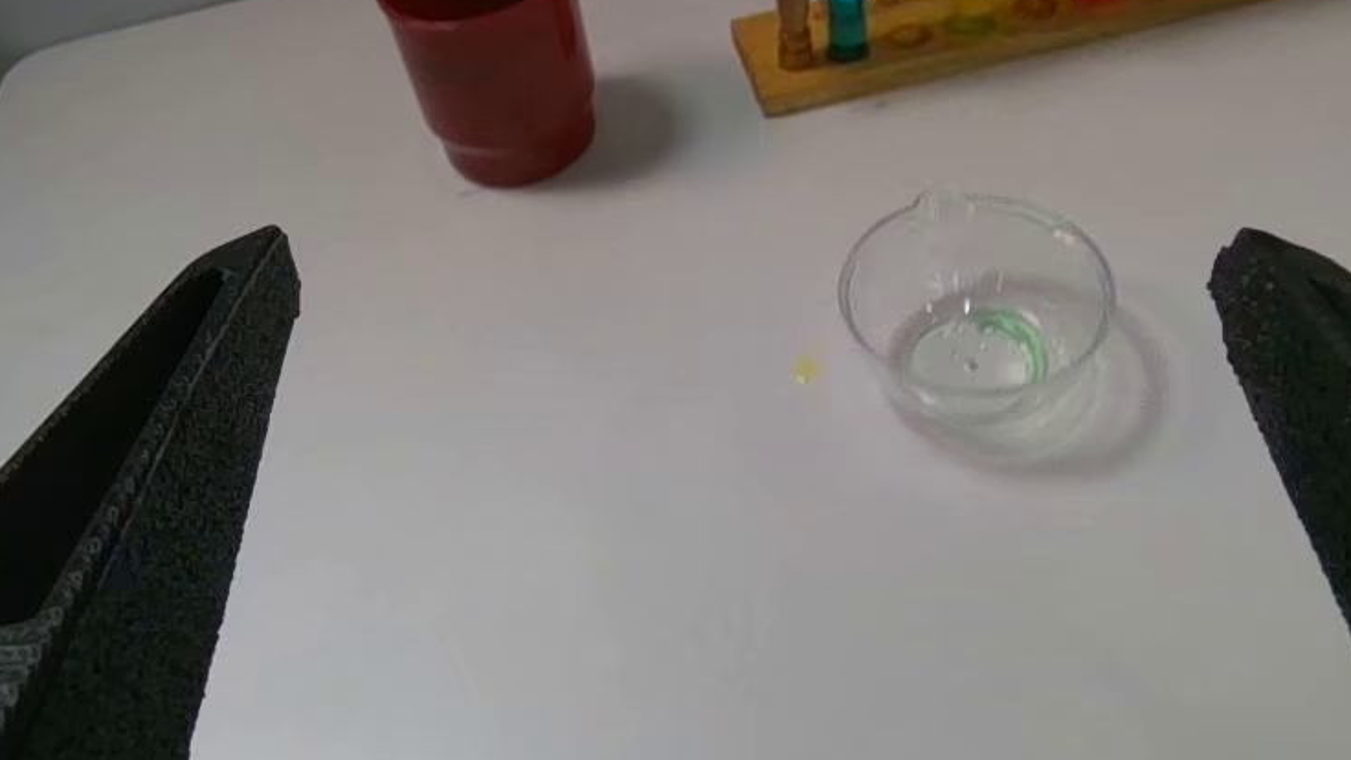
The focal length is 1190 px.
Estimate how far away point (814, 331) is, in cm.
44.5
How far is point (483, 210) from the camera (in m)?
0.521
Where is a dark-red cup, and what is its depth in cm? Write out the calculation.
Pixel: (454, 37)
Edges: (407, 70), (584, 37)
Size in the image = √((584 − 407)² + (70 − 37)²) = 180 px
True size ≈ 7.4 cm
Distance = focal length × true size / size in the image = 1190 × 7.4 / 180 = 48.9 cm
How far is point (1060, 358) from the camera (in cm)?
41.4
